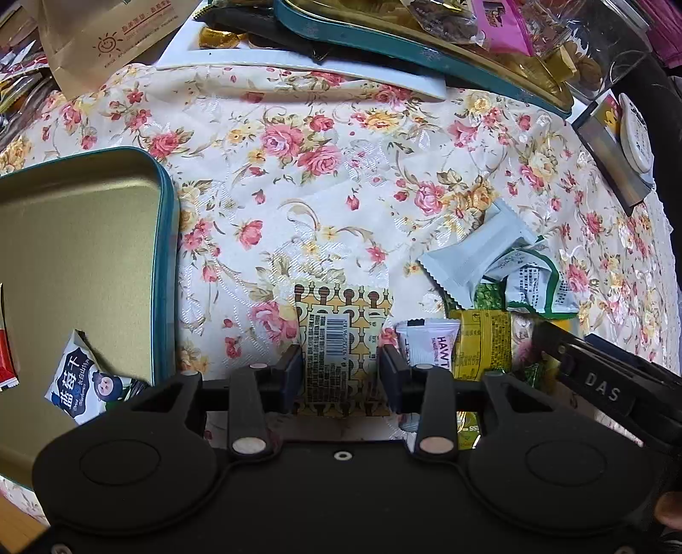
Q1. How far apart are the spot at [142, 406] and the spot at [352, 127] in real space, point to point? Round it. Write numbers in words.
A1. twenty centimetres

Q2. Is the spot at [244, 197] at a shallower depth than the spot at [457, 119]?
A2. yes

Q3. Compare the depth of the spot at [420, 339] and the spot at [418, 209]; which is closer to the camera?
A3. the spot at [420, 339]

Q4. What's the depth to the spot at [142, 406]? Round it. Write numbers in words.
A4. seven centimetres

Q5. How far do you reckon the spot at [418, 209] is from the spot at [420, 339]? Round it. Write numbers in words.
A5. eight centimetres

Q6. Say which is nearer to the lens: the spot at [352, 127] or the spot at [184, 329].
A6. the spot at [184, 329]

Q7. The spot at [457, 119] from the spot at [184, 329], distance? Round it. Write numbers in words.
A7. twenty-four centimetres

